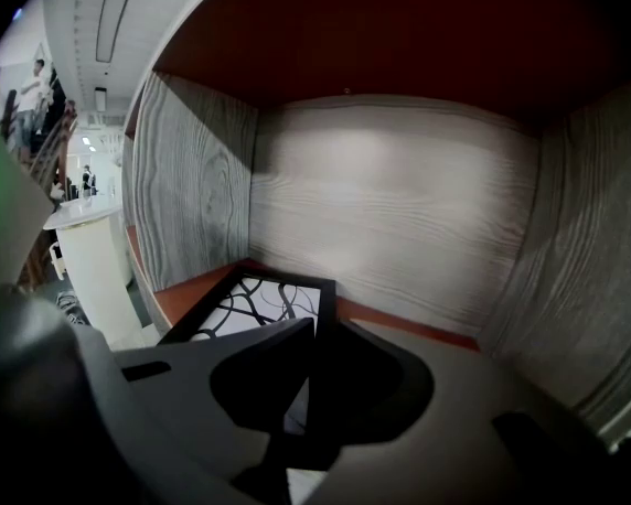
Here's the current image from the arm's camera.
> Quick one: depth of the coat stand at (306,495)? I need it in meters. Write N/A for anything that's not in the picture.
N/A
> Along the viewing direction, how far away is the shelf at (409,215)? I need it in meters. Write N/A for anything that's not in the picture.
0.120 m
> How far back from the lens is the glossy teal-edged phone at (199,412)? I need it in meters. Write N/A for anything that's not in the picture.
N/A
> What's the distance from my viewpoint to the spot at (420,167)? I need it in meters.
0.105 m
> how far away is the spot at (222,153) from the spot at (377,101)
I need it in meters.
0.167 m
